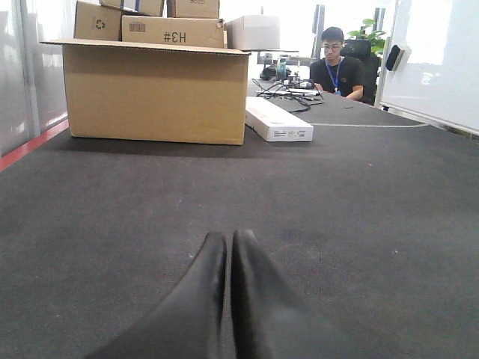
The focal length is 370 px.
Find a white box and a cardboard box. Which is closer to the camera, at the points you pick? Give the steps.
White box: at (250, 31), depth ~ 83.9 cm
Cardboard box: at (130, 90), depth ~ 92.9 cm
Depths: 83.9 < 92.9
Answer: white box
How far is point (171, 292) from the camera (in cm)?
8.0
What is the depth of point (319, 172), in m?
0.817
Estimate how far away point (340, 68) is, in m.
3.137
